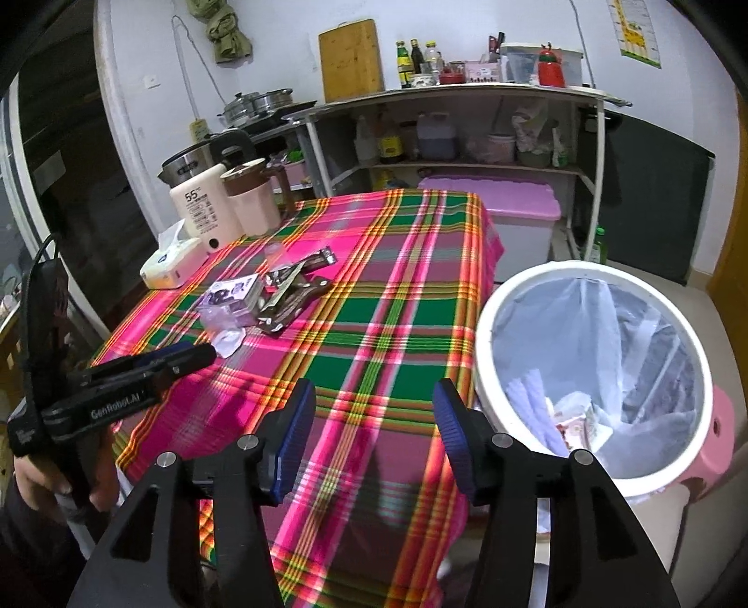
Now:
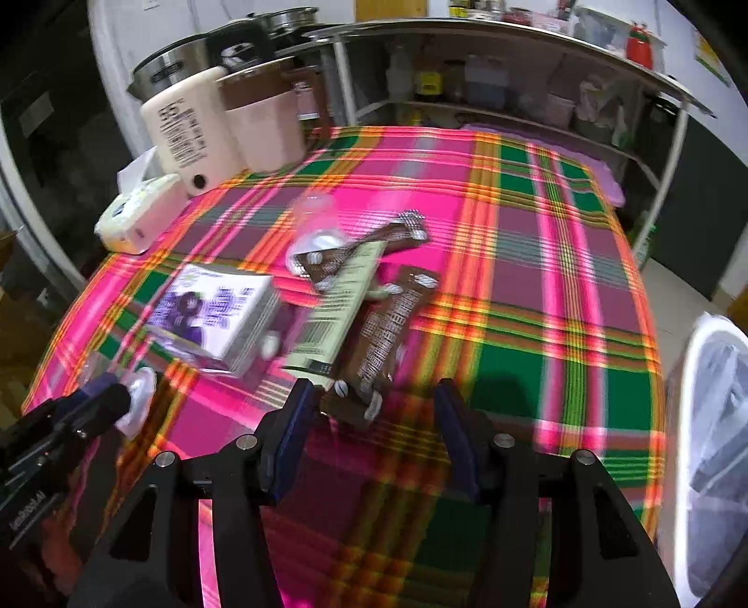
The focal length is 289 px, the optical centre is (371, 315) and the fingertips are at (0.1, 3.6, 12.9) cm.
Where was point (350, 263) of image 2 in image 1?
[290, 273]
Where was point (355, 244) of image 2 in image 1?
[294, 266]
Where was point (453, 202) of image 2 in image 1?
[357, 239]
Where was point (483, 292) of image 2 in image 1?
[354, 278]
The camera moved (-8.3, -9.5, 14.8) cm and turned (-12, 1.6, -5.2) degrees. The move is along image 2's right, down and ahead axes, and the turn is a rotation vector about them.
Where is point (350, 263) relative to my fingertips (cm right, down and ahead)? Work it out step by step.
In image 1: (290, 273)
Lens distortion: too large to triangulate
Estimated depth ≈ 15.7 cm
Right of the camera = (x − centre x) × depth ÷ focal length = (350 − 371) × 15.7 ÷ 289 = -1.1 cm
Down from the camera = (y − centre y) × depth ÷ focal length = (263 − 315) × 15.7 ÷ 289 = -2.8 cm
Offset = (right, down, depth) − fingertips = (-1.1, -2.8, 15.7) − (0.1, 3.6, 12.9) = (-1.2, -6.4, 2.8) cm
Is that point where the fingertips would close? no
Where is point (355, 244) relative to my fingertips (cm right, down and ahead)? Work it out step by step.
In image 1: (294, 266)
Lens distortion: too large to triangulate
Estimated depth ≈ 16.5 cm
Right of the camera = (x − centre x) × depth ÷ focal length = (355 − 371) × 16.5 ÷ 289 = -0.9 cm
Down from the camera = (y − centre y) × depth ÷ focal length = (244 − 315) × 16.5 ÷ 289 = -4.1 cm
Offset = (right, down, depth) − fingertips = (-0.9, -4.1, 16.5) − (0.1, 3.6, 12.9) = (-1.0, -7.7, 3.6) cm
Is that point where the fingertips would close? no
